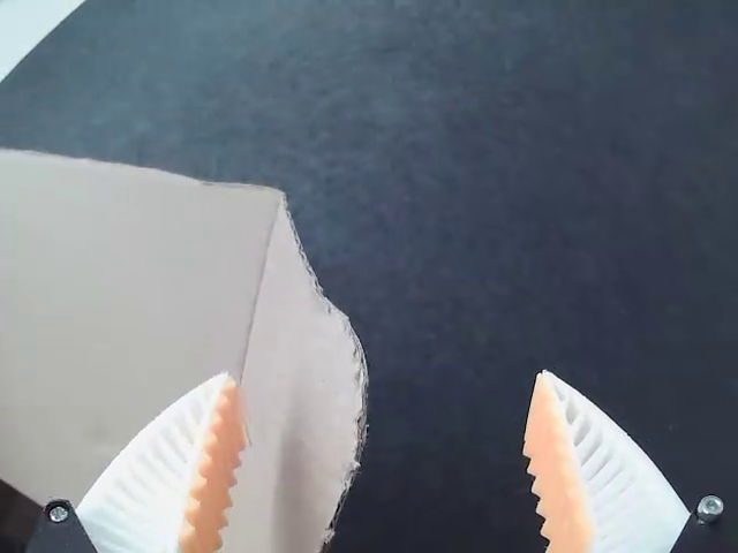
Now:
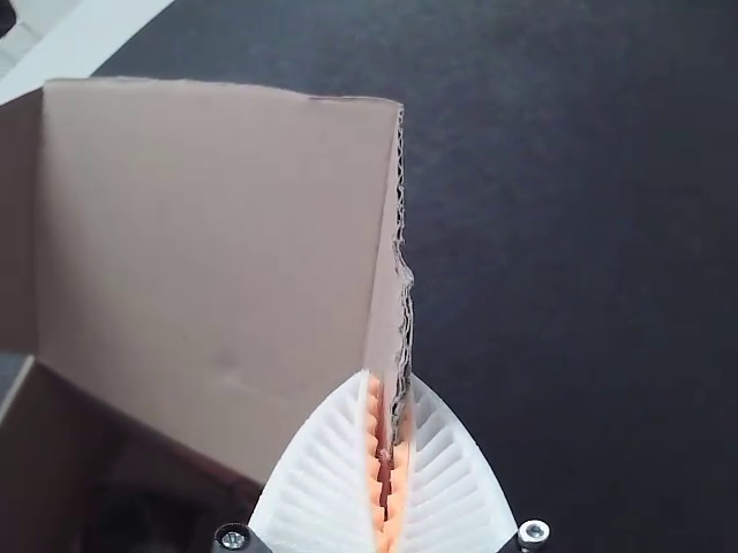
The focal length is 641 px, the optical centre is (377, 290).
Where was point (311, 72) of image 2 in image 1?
[188, 95]
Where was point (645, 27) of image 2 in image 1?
[543, 34]
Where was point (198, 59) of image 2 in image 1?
[80, 84]
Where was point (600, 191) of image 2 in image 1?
[487, 218]
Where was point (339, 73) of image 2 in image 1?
[216, 96]
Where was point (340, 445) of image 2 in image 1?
moved
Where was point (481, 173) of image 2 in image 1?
[358, 202]
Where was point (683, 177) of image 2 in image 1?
[580, 198]
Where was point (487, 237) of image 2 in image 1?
[364, 273]
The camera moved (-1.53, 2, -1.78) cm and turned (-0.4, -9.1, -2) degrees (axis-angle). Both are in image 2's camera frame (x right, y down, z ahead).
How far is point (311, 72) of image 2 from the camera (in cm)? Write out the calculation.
Same point in image 1: (188, 95)
Lens distortion: too large to triangulate
Depth ≈ 51.1 cm
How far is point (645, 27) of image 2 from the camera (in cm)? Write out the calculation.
Same point in image 1: (543, 34)
Lens distortion: too large to triangulate
Depth ≈ 47.8 cm
